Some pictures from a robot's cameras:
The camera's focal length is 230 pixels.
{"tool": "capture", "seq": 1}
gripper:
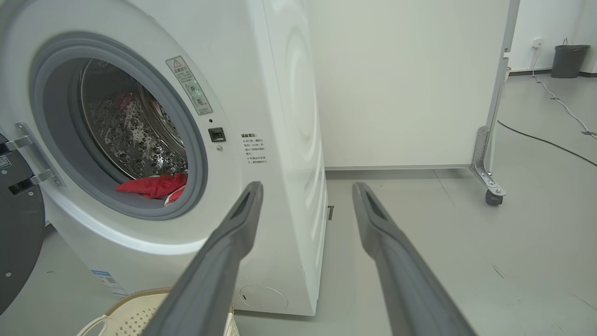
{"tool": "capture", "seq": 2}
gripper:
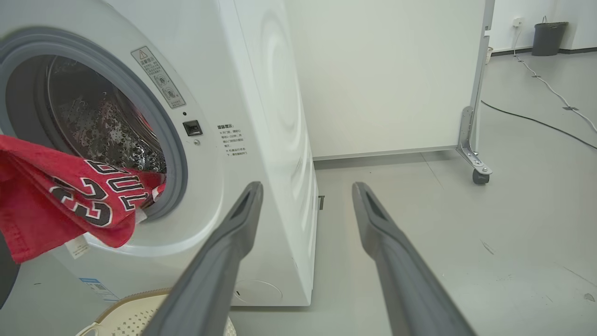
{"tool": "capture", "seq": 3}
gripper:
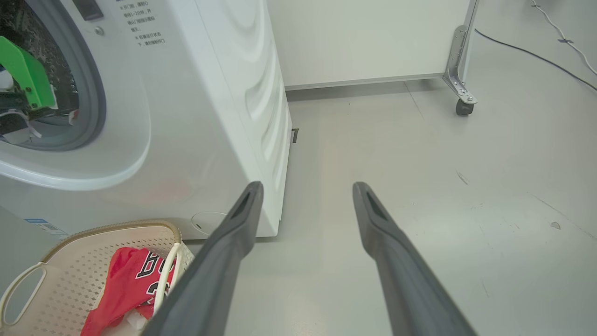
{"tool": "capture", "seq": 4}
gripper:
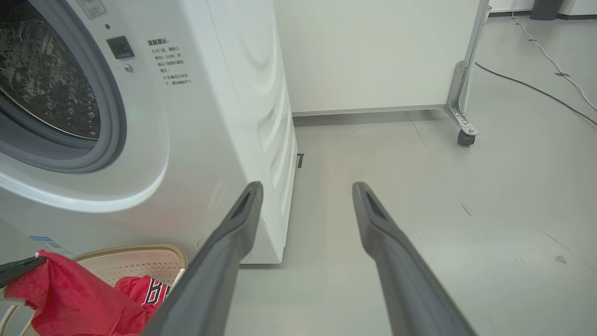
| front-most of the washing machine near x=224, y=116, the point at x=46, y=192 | The washing machine near x=224, y=116 |
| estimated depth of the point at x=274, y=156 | 46.6 cm |
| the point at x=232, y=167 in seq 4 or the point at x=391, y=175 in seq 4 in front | The point at x=232, y=167 in seq 4 |
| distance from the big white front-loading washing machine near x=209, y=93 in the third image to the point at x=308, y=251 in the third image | 35.0 cm |
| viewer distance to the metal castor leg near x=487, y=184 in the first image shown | 72.5 cm |
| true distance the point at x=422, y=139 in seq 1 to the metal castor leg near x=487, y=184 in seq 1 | 25.1 cm |
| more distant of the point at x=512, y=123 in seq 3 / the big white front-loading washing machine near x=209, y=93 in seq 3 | The point at x=512, y=123 in seq 3 |
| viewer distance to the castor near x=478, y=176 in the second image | 70.7 cm |
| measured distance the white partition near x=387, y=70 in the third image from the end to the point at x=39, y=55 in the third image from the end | 78.3 cm |
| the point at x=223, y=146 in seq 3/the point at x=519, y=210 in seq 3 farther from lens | The point at x=519, y=210 in seq 3 |
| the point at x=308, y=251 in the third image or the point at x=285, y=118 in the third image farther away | The point at x=285, y=118 in the third image |
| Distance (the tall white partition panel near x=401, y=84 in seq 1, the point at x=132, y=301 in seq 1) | 91.0 cm |
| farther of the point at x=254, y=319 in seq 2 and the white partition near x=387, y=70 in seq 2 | The white partition near x=387, y=70 in seq 2 |
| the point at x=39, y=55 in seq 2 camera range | 29.3 cm |
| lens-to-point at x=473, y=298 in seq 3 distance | 36.6 cm |
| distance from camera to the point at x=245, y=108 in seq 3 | 35.4 cm |
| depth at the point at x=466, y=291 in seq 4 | 40.6 cm |
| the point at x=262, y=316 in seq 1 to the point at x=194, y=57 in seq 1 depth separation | 27.0 cm |
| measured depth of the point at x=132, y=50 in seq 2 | 25.7 cm |
